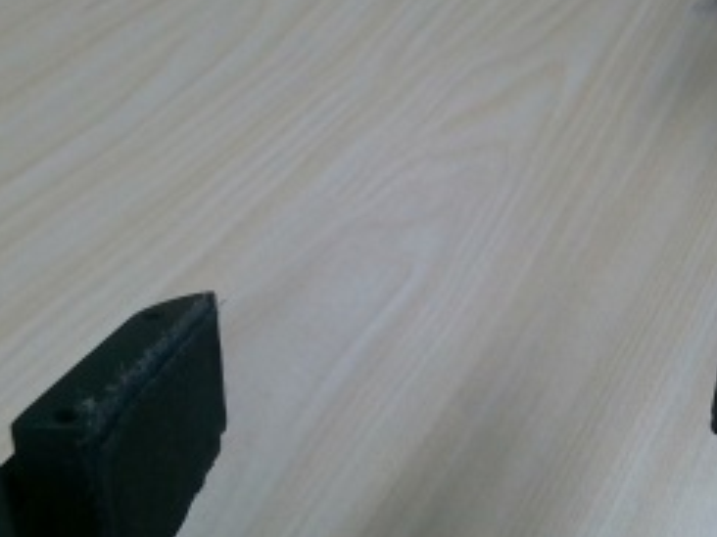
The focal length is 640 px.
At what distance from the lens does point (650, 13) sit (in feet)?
0.960

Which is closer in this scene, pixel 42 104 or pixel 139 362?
pixel 139 362

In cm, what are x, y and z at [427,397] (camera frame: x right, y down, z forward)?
(2.1, 3.9, 18.9)

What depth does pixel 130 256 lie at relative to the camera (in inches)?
8.62

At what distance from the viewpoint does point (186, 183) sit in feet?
0.774

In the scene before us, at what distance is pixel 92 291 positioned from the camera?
0.211 meters

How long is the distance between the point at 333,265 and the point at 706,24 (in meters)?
0.218

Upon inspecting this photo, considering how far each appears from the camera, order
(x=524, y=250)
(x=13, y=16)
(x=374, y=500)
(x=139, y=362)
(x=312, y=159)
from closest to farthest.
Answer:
(x=139, y=362) < (x=374, y=500) < (x=524, y=250) < (x=312, y=159) < (x=13, y=16)

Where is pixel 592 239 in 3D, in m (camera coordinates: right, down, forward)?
(0.083, -0.010, 0.220)

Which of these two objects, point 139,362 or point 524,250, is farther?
point 524,250

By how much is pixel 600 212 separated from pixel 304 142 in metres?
0.114

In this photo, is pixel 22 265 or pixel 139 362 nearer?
pixel 139 362

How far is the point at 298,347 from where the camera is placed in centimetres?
19.9

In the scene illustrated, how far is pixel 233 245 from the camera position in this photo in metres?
0.221

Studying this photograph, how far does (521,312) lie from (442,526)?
0.239 ft

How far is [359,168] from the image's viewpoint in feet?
0.785

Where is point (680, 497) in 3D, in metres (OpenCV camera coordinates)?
(0.091, 0.065, 0.170)

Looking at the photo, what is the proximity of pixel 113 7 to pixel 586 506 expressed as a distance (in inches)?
10.97

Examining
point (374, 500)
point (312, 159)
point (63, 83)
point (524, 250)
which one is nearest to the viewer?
point (374, 500)

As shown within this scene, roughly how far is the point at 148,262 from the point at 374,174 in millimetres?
84

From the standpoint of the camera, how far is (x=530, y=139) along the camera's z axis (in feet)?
0.810

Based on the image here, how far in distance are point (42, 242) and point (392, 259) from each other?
4.61 inches

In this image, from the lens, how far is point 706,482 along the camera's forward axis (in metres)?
0.172
